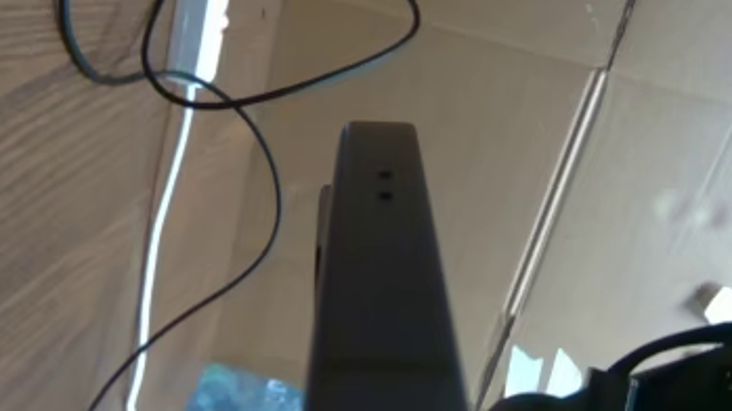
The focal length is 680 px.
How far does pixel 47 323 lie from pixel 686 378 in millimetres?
338

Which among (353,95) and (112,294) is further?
(353,95)

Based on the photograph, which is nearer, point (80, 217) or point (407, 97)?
point (80, 217)

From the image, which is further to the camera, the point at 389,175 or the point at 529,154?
the point at 529,154

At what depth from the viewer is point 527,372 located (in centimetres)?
108.0

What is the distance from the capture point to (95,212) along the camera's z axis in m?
0.426

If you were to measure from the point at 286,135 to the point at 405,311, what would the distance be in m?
0.910

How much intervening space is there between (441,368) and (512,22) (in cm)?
89.9

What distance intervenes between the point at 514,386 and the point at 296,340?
14.00 inches

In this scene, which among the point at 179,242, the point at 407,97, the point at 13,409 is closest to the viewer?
the point at 13,409

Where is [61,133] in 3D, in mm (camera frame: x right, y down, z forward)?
(-160, -38, 352)

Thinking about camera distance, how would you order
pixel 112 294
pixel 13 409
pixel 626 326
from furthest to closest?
1. pixel 626 326
2. pixel 112 294
3. pixel 13 409

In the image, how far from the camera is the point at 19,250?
1.093 feet

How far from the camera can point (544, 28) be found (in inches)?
36.15

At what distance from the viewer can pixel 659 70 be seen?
928 millimetres

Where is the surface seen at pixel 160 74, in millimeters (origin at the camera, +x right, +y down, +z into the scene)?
(-141, -89, 463)

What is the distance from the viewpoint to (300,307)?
3.475 feet

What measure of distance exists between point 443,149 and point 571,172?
7.19 inches

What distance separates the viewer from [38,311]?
37.3 centimetres

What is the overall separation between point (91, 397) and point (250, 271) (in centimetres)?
53.8

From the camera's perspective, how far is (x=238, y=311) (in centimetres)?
106.8

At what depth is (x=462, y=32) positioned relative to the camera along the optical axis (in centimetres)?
92.4

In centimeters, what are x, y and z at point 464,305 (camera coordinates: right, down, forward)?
(14.9, 15.3, 104.6)
